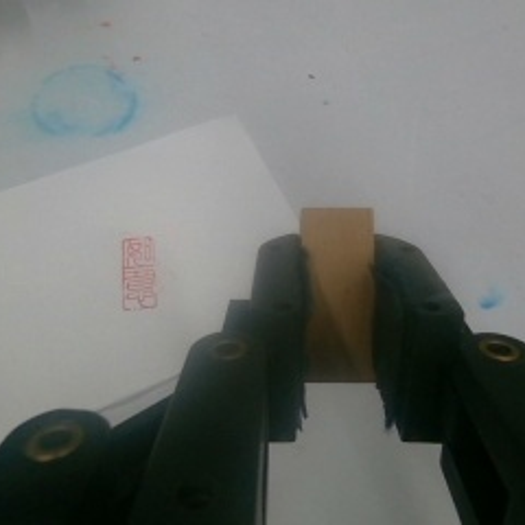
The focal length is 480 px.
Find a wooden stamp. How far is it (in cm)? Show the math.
Location: (337, 292)
Endpoints: (337, 208), (337, 381)
Size in the image = 381 - 208 = 173 px
True size ≈ 3.8 cm
Depth = focal length · true size / size in the image = 480 · 3.8 / 173 = 10.5 cm
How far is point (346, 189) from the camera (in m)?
0.220
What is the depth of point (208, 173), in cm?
21.6
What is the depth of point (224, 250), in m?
0.201
